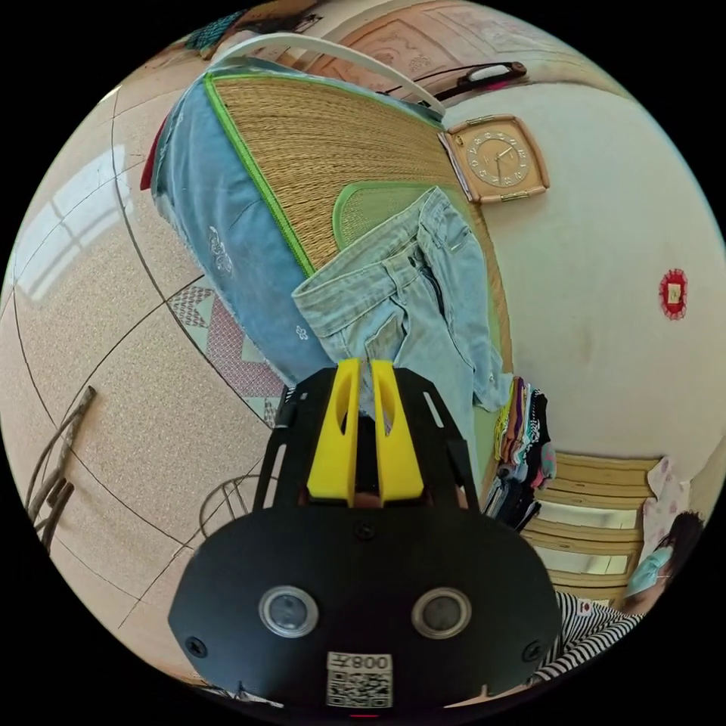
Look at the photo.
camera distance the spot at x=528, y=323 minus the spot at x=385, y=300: 71.0 cm
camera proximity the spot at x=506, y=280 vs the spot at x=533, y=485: the spot at x=506, y=280
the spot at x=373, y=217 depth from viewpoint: 31.3 cm
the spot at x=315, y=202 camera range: 23.1 cm
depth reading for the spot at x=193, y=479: 56.9 cm
